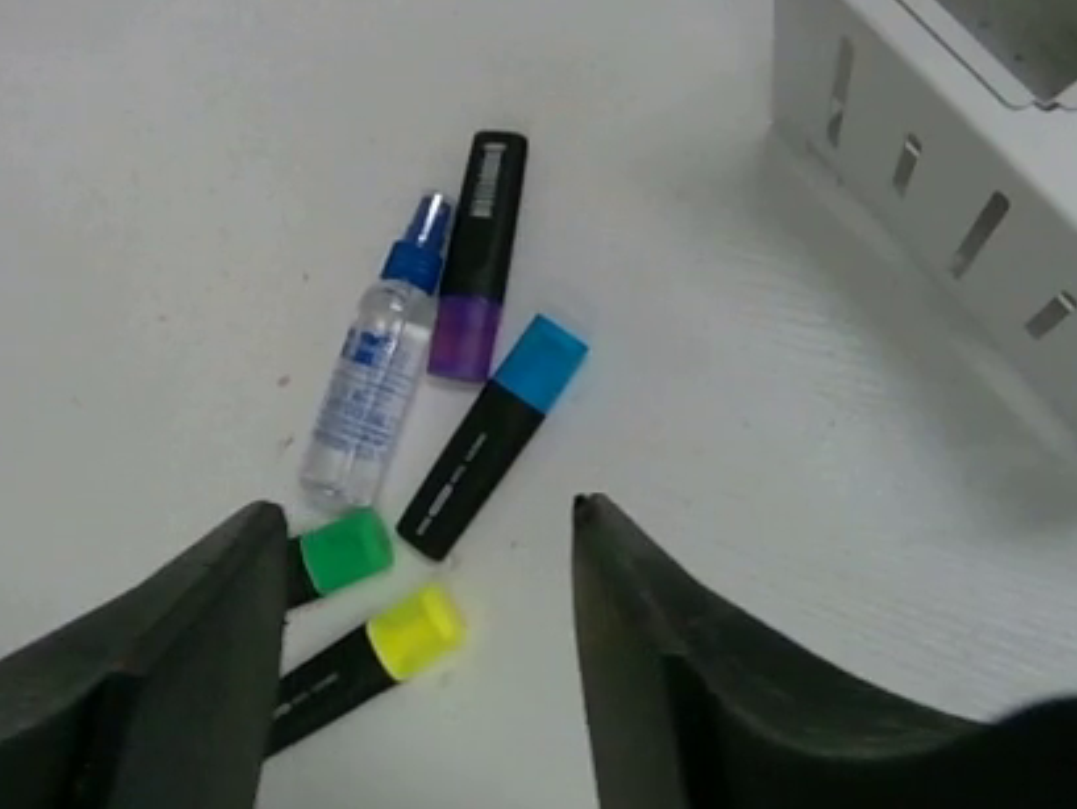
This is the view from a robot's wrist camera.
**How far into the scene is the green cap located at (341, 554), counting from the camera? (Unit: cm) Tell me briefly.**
Looking through the camera, the green cap located at (341, 554) is about 40.9 cm away.

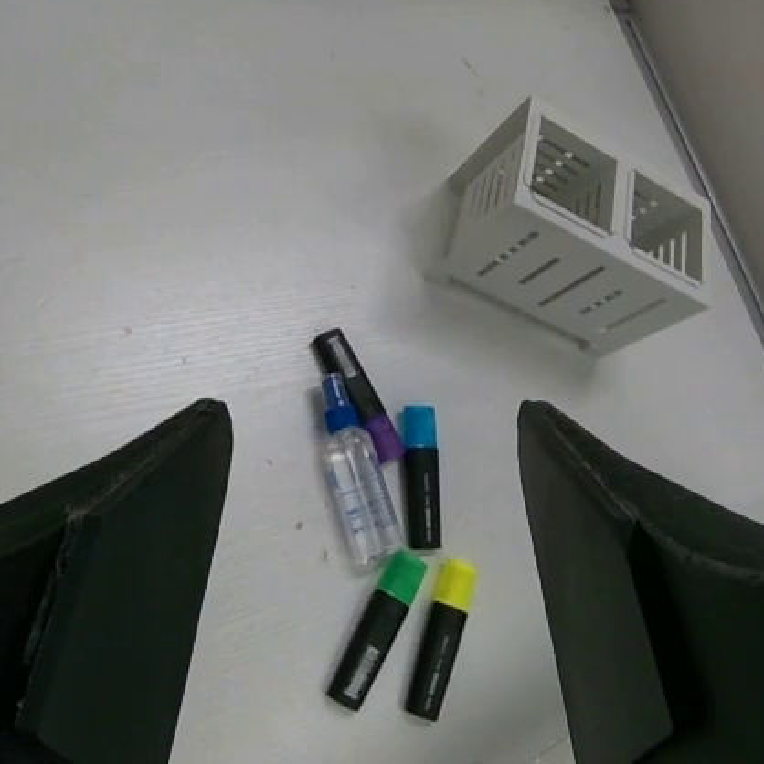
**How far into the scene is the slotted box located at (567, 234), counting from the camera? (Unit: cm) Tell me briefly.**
Looking through the camera, the slotted box located at (567, 234) is about 50.6 cm away.

